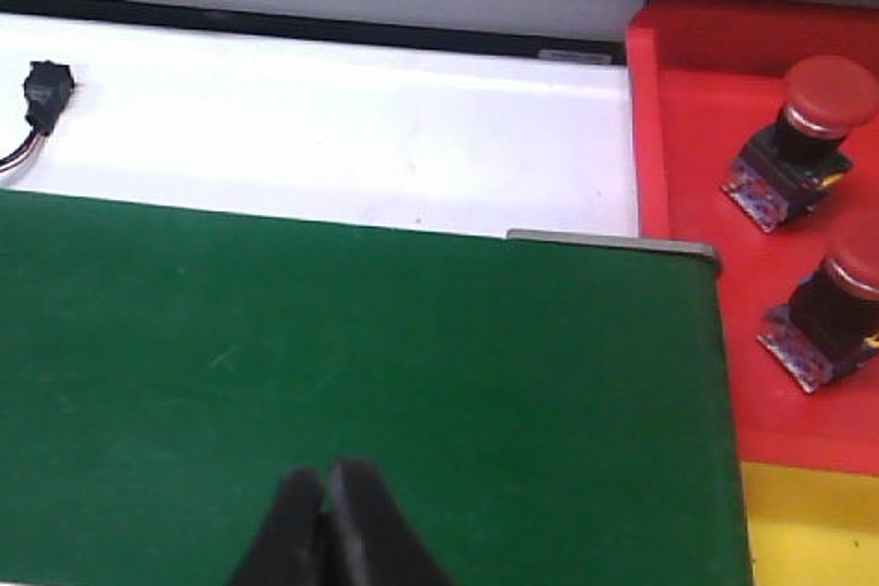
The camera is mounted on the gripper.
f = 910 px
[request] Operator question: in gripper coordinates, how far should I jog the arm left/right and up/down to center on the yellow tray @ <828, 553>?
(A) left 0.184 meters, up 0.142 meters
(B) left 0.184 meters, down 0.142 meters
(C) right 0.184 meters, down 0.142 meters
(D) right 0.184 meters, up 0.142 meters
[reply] C
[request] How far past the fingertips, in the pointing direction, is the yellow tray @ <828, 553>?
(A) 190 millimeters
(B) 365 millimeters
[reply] A
